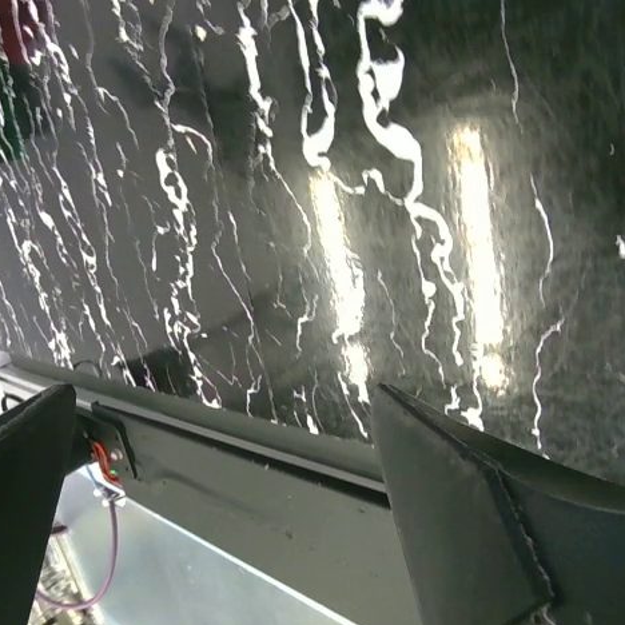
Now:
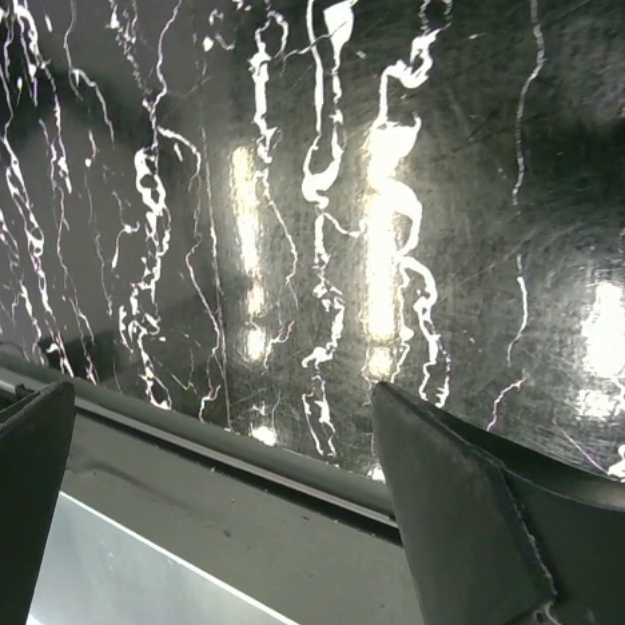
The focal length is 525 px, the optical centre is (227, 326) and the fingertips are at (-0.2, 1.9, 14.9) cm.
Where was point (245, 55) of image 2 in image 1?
[233, 33]
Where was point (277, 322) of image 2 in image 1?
[302, 299]
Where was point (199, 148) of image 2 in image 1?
[208, 137]
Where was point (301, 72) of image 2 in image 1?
[285, 37]
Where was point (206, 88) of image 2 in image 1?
[206, 76]
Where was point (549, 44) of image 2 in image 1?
out of view
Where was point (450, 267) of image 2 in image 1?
[461, 206]
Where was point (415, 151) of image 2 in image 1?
[405, 88]
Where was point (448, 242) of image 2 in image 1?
[454, 178]
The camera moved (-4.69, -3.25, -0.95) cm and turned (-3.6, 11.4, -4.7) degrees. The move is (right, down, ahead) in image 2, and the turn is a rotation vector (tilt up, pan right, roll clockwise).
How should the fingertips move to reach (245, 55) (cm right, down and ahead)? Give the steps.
In image 1: (233, 33)
Lens distortion: small
With the camera's turn undone = (233, 33) rotated by (3.6, -11.4, 4.7) degrees = (153, -19)
Disparity in x = 153 − 245 = -92 px
Pixels from centre = 153 − 227 = -74 px
Depth = (focal length × move right − pixels from centre × move ahead) ÷ disparity = (525 × (-4.69) − (-74) × (-0.95)) ÷ (-92) = (-2462.25 − 70.3) ÷ (-92) = -2532.55 ÷ (-92) = 27.5 cm
Right of the camera = (x − centre x) × depth ÷ focal length = (245 − 227) × 27.5 ÷ 525 = 0.9 cm
Down from the camera = (y − centre y) × depth ÷ focal length = (55 − 326) × 27.5 ÷ 525 = -14.2 cm
From the fingertips = (right, down, depth) − fingertips = (0.9, -14.2, 27.5) − (-0.2, 1.9, 14.9) = (1.1, -16.1, 12.6) cm
Is that point where the fingertips would close? no
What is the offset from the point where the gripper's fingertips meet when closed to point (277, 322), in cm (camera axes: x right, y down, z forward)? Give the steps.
In image 1: (302, 299)
Lens distortion: small
With the camera's turn undone = (302, 299) rotated by (3.6, -11.4, 4.7) degrees = (201, 268)
Disparity in x = 201 − 277 = -76 px
Pixels from centre = 201 − 227 = -26 px
Depth = (focal length × move right − pixels from centre × move ahead) ÷ disparity = (525 × (-4.69) − (-26) × (-0.95)) ÷ (-76) = (-2462.25 − 24.7) ÷ (-76) = -2486.95 ÷ (-76) = 32.7 cm
Right of the camera = (x − centre x) × depth ÷ focal length = (277 − 227) × 32.7 ÷ 525 = 3.1 cm
Down from the camera = (y − centre y) × depth ÷ focal length = (322 − 326) × 32.7 ÷ 525 = -0.2 cm
From the fingertips = (right, down, depth) − fingertips = (3.1, -0.2, 32.7) − (-0.2, 1.9, 14.9) = (3.3, -2.1, 17.8) cm
Is that point where the fingertips would close? no
